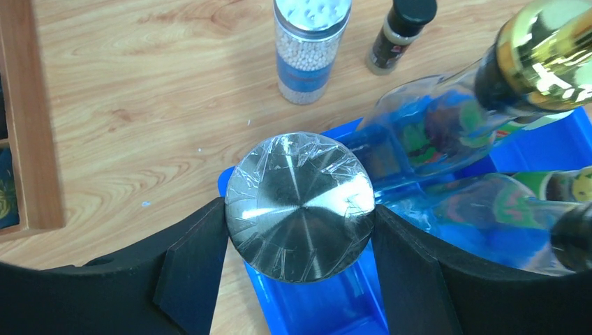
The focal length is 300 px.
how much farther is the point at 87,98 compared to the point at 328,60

7.9 centimeters.

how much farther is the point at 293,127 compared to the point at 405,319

25.8 centimeters.

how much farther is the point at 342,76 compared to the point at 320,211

23.4 centimeters.

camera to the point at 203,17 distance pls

36.9 centimeters.

